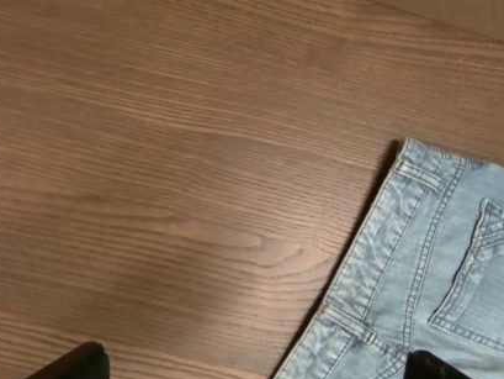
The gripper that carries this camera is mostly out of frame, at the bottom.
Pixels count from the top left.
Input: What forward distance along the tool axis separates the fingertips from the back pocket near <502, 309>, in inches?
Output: The back pocket near <502, 309> is 10 inches ahead.
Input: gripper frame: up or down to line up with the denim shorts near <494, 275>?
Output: It's down in the gripper's frame.
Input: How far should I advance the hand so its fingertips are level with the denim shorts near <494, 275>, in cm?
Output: Estimated 26 centimeters.
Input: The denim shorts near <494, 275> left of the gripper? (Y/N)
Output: N
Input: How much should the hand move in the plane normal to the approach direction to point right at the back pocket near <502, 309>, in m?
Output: It's 0.24 meters to the right and 0.18 meters down in the gripper's frame.
